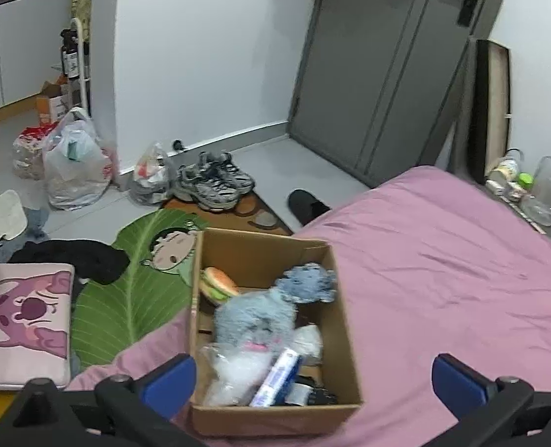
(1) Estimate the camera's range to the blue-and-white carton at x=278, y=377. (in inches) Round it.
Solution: 13
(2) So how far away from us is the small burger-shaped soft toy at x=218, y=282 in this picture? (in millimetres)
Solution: 402
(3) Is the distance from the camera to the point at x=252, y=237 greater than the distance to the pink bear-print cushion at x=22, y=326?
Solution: No
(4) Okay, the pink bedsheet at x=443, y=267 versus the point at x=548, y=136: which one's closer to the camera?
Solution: pink bedsheet at x=443, y=267
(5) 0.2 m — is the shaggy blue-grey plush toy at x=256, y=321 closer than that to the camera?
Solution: No
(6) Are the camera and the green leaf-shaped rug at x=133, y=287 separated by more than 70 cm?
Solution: Yes
